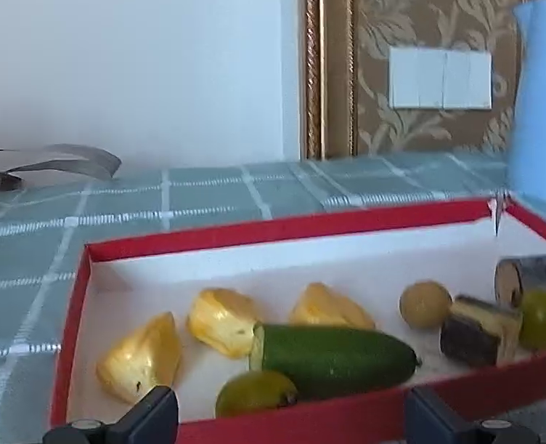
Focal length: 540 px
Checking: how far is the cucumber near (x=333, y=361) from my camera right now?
22.8 cm
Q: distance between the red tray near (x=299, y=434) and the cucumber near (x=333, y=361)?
4.0 cm
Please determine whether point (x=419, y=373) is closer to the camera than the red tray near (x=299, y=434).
no
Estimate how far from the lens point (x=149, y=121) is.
80.1 cm
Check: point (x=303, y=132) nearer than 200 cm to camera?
yes
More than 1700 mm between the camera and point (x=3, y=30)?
no
